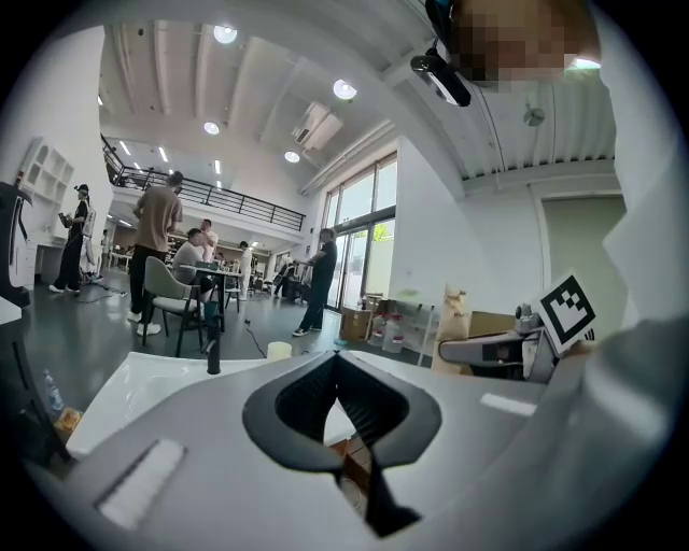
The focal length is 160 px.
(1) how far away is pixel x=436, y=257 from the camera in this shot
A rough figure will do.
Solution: 240 centimeters
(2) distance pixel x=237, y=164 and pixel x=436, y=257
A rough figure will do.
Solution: 749 centimeters
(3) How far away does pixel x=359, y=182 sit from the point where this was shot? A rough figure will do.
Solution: 491 centimeters
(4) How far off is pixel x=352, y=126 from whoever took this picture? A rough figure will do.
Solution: 391 centimeters
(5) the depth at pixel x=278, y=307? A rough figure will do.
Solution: 411 centimeters
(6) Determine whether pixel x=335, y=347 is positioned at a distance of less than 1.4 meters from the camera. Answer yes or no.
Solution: no
